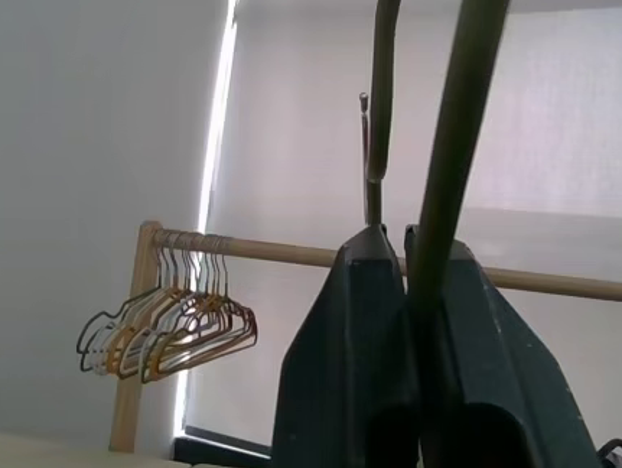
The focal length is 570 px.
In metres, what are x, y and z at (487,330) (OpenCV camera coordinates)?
(0.020, 0.011, 0.065)

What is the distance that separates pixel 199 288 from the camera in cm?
89.2

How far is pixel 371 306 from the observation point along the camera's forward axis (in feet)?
0.23

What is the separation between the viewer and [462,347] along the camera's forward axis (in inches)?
2.48

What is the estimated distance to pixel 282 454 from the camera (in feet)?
0.20

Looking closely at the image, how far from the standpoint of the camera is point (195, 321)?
871 millimetres

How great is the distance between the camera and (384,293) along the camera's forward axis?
0.07m

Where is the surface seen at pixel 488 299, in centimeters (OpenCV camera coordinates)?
(2.2, 0.8, 6.9)

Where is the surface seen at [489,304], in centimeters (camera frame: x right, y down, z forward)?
(2.2, 0.9, 6.8)

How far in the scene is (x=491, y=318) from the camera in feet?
0.22

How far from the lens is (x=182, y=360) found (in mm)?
801

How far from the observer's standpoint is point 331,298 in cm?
7.3
